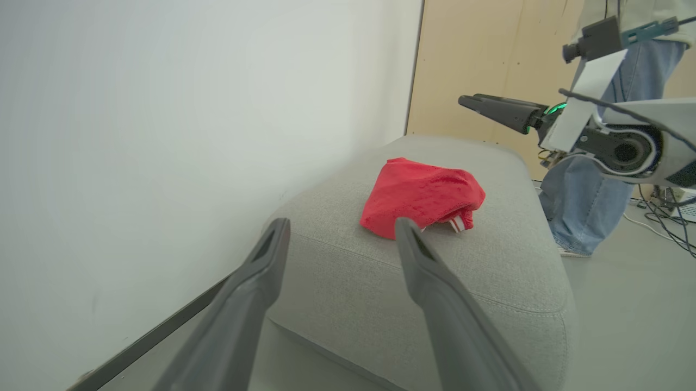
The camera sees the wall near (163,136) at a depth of 546 mm.
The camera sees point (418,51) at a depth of 1715 mm.
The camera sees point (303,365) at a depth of 620 mm.
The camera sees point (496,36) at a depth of 1497 mm.
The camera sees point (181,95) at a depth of 556 mm.
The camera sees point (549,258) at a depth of 426 mm.
